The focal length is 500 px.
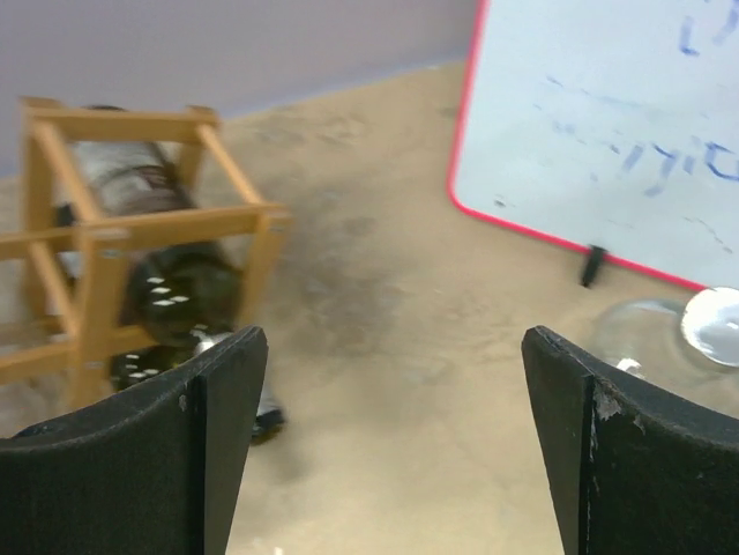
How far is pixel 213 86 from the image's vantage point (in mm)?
571

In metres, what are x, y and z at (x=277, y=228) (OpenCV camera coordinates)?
(-0.062, -0.033, 0.347)

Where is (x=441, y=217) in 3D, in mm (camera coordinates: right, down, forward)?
(72, -59, 495)

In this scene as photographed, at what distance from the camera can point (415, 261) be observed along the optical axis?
0.485 meters

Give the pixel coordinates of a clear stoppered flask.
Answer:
(726, 330)

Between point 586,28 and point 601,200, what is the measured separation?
0.129 meters

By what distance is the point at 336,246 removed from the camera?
1.677 feet

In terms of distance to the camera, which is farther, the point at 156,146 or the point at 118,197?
the point at 156,146

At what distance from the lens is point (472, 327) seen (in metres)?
0.447

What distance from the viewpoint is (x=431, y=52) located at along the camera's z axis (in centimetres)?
55.5

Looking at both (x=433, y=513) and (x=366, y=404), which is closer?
(x=433, y=513)

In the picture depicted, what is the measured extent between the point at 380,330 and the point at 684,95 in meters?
0.303

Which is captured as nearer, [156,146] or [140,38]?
[156,146]

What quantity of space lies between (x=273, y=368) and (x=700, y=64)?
0.419m

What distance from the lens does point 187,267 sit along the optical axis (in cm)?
32.9

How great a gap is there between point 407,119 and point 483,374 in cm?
28.8

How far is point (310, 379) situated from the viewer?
46.6cm

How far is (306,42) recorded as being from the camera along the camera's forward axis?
52.9cm
